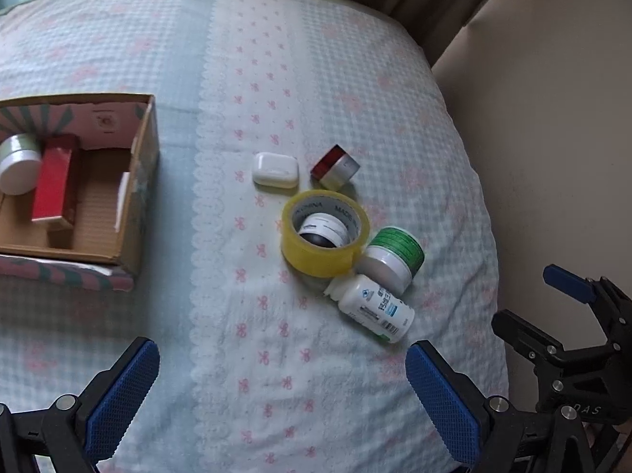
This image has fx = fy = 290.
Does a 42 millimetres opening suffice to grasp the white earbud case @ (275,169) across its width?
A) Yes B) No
B) No
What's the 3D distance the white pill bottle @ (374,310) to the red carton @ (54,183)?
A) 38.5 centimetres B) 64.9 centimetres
A) 38.5 centimetres
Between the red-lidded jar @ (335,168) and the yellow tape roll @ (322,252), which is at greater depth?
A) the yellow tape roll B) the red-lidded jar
B) the red-lidded jar
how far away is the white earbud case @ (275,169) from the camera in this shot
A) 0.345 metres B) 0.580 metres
A) 0.345 metres
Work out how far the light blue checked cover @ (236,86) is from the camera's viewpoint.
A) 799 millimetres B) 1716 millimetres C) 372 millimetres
C) 372 millimetres
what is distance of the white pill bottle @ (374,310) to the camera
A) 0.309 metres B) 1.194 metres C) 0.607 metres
A) 0.309 metres
